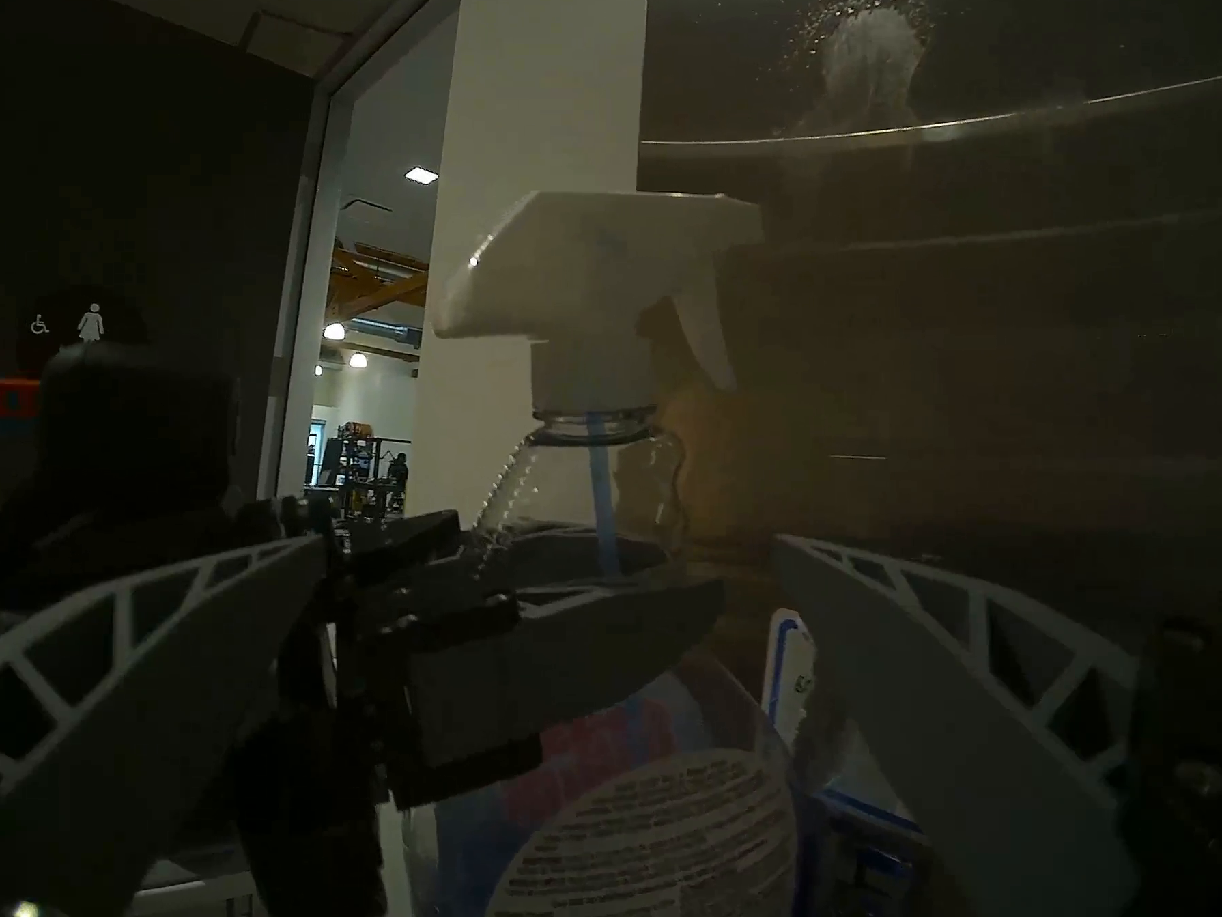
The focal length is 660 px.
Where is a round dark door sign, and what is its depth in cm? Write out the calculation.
Pixel: (85, 313)
Opposite edges: (16, 342), (135, 306)
Span in pixels = √((135 − 16)² + (342 − 306)²) = 124 px
Physical span ≈ 28.0 cm
Depth = focal length × physical span / span in pixels = 660 × 28.0 / 124 = 149.0 cm
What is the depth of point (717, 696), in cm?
16.0
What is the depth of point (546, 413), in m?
0.160
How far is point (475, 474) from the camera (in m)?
0.476
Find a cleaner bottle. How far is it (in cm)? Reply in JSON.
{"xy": [613, 896], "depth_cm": 13.7}
